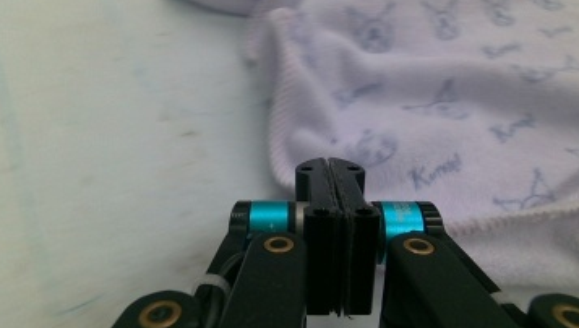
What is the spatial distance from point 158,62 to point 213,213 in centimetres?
8.4

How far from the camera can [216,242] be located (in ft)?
0.39

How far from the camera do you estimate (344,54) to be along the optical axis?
0.17 meters

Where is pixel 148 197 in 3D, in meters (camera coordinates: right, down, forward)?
(-0.051, 0.012, 0.127)

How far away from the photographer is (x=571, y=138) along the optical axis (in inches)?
6.66

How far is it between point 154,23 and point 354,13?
103mm

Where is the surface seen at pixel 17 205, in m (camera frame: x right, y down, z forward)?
(-0.093, 0.014, 0.119)

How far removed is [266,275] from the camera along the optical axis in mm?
63

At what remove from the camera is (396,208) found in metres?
0.08

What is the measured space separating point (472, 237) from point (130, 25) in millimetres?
181

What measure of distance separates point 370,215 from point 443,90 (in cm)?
12.7

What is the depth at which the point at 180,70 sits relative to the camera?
16.5cm

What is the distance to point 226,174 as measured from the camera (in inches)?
5.36

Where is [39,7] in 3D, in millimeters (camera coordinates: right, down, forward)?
(-125, -79, 178)

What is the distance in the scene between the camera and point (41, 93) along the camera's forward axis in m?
0.15

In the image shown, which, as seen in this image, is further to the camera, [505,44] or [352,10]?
[505,44]

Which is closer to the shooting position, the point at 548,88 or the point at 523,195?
the point at 523,195

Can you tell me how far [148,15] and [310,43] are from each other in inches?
3.42

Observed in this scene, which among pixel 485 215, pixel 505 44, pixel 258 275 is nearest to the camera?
pixel 258 275

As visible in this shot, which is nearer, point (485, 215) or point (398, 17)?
point (485, 215)

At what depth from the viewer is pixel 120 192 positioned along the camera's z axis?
126 mm

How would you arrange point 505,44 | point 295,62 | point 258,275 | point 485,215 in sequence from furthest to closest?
point 505,44
point 295,62
point 485,215
point 258,275

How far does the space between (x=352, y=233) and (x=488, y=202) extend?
8.1 cm
